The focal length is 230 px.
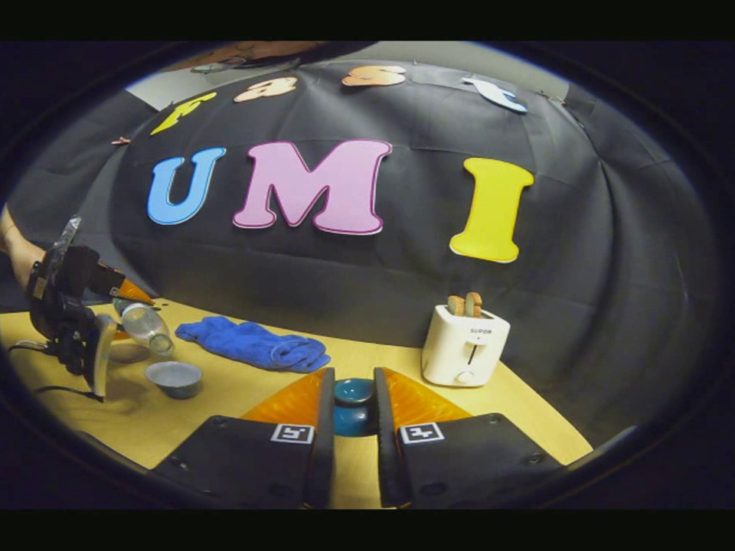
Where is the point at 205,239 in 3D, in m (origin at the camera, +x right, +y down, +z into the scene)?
(-0.451, -0.129, 0.523)

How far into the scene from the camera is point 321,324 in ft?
1.824

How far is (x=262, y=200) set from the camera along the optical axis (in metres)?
0.488

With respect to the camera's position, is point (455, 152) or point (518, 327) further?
point (518, 327)

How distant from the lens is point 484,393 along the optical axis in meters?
0.328

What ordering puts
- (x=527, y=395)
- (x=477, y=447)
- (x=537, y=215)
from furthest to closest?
(x=537, y=215) > (x=527, y=395) > (x=477, y=447)

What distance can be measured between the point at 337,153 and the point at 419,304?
0.443 meters

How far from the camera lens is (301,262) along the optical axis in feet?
1.712

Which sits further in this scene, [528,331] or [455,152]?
[528,331]

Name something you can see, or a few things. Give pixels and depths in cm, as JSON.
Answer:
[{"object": "lid", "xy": [354, 402], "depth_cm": 10.4}, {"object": "worktop", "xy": [229, 398], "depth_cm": 22.9}, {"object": "toaster", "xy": [465, 346], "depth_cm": 34.3}, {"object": "teacup", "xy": [174, 378], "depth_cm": 20.4}]

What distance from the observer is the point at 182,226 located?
517 millimetres

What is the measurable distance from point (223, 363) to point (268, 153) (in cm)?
55.3

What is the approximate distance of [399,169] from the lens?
0.463m

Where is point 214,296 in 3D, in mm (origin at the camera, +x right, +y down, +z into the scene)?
(-445, 61, 566)

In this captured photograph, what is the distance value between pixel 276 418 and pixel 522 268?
1.937 feet

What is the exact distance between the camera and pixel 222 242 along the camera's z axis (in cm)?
52.2

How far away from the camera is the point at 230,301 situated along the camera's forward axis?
0.564 m

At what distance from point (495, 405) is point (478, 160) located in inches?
23.00
